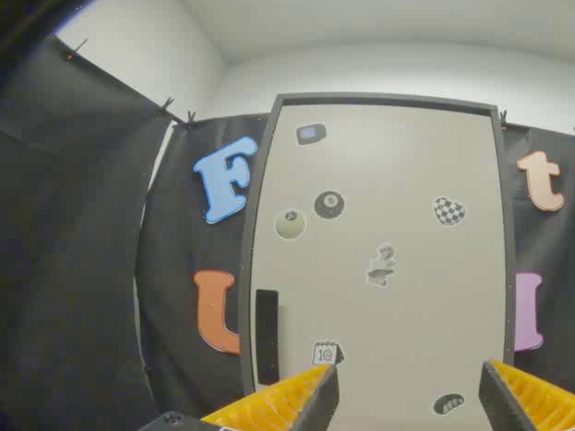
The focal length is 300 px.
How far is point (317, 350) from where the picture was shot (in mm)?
365

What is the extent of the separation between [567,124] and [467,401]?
5.380 feet

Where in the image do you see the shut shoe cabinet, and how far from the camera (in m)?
[382,283], 0.368 m

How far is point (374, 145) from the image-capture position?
43.8 cm

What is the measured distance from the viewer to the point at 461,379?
29.5 centimetres

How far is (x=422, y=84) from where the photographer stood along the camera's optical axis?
1.378 metres

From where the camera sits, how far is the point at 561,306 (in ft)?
2.378

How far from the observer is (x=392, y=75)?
1471 mm

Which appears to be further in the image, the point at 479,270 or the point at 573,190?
the point at 573,190

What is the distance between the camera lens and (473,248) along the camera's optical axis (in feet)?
1.135

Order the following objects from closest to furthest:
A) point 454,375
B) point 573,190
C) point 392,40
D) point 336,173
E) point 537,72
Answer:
point 454,375, point 336,173, point 573,190, point 537,72, point 392,40

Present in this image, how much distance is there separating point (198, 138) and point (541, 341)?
5.912ft

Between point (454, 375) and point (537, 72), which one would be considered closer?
point (454, 375)

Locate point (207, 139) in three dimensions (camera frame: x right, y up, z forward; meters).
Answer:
(-0.413, 0.416, 1.403)

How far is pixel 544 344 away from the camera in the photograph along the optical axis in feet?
2.347

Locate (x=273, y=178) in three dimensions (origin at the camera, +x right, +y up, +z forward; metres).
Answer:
(-0.023, 0.064, 0.463)

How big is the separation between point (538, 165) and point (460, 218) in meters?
0.939

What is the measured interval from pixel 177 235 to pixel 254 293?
36.21 inches
